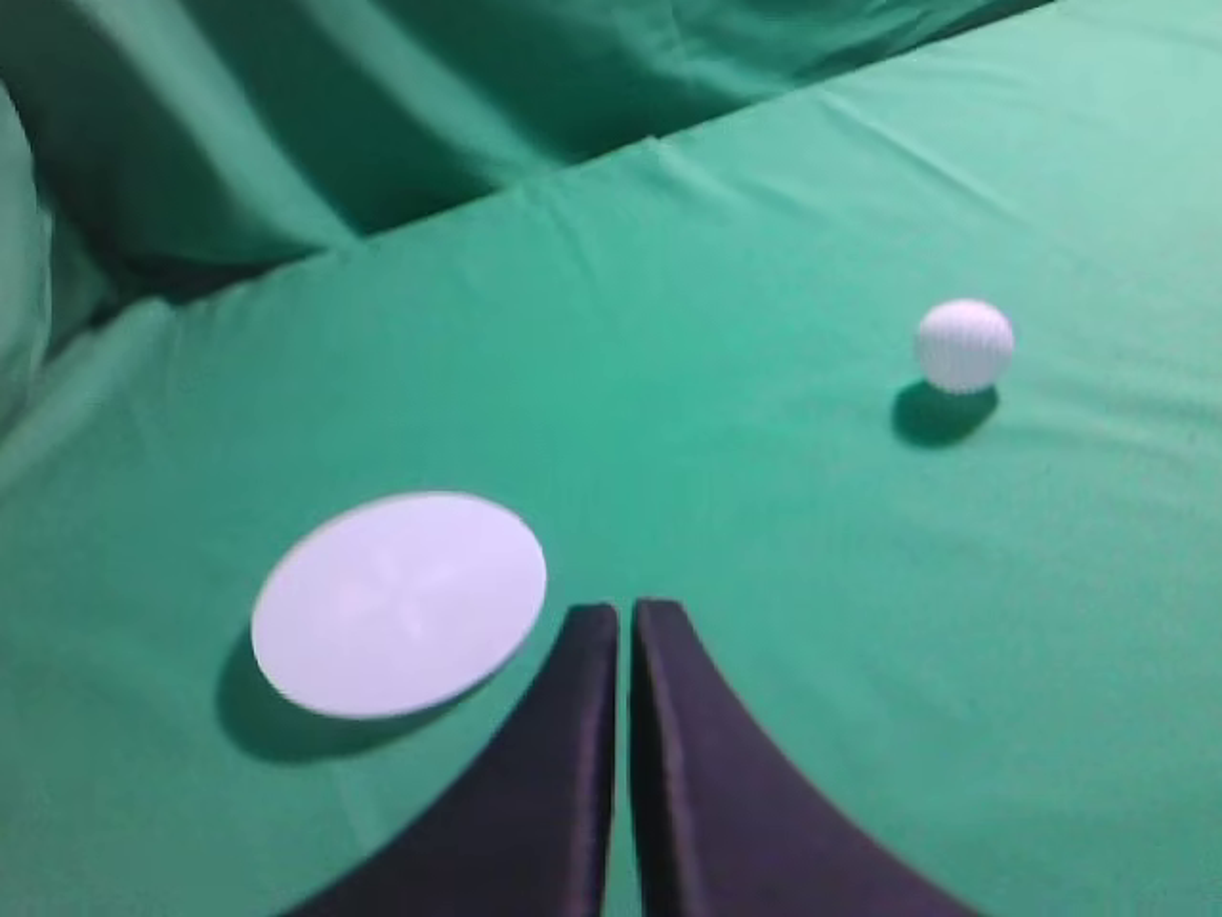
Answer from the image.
The true width of the white round plate is 117 mm.
The camera depth at the white round plate is 383 mm.
